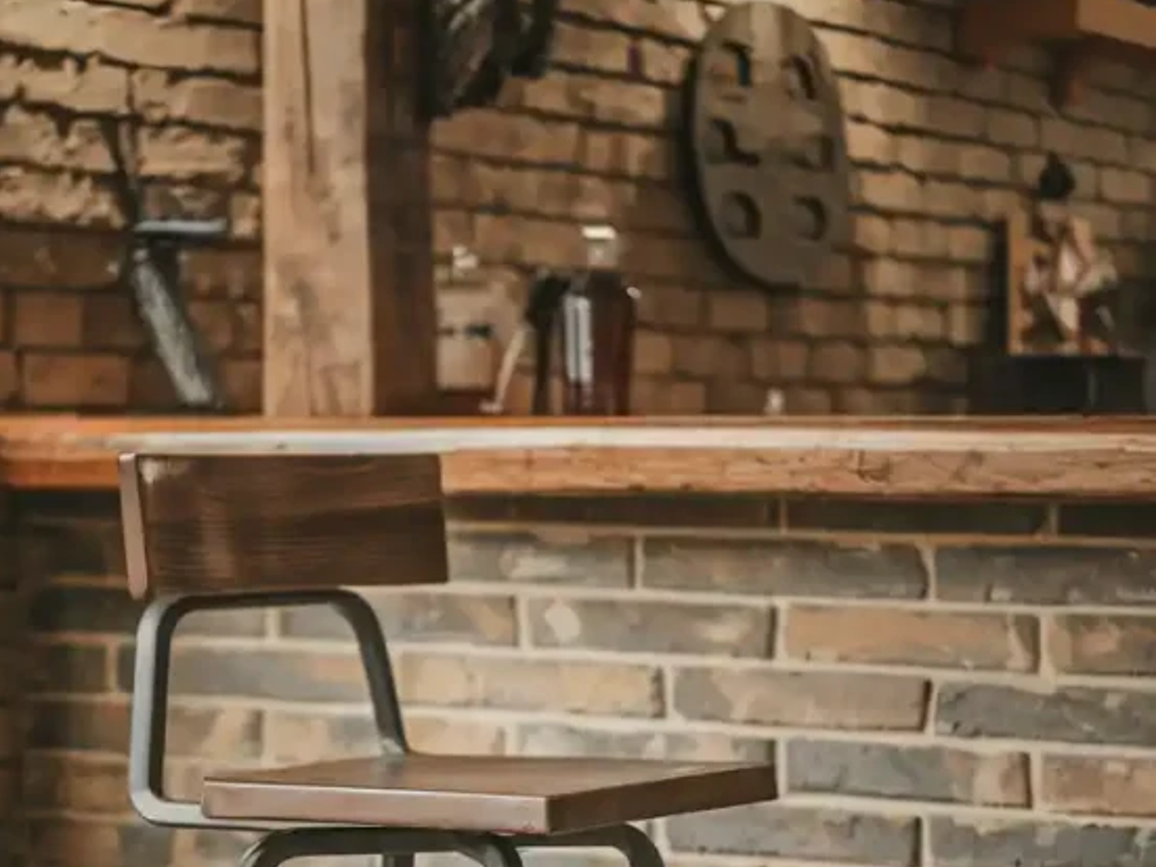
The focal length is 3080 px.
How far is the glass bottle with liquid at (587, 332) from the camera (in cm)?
421.9
